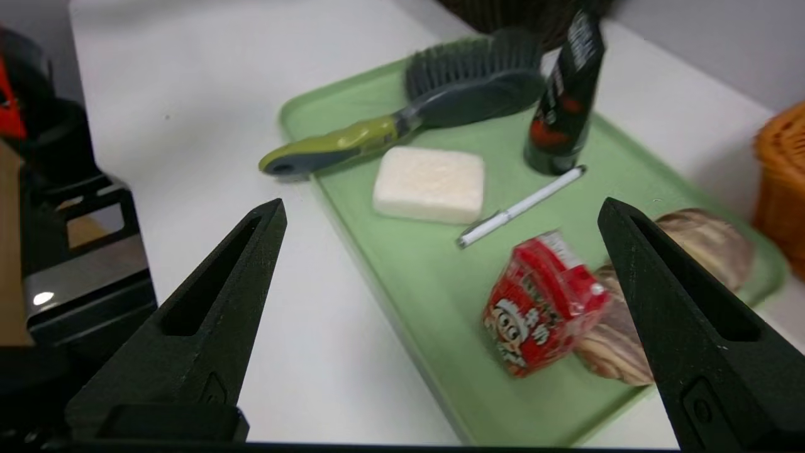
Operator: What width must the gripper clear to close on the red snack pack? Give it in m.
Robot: about 0.053 m
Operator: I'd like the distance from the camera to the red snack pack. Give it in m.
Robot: about 0.195 m
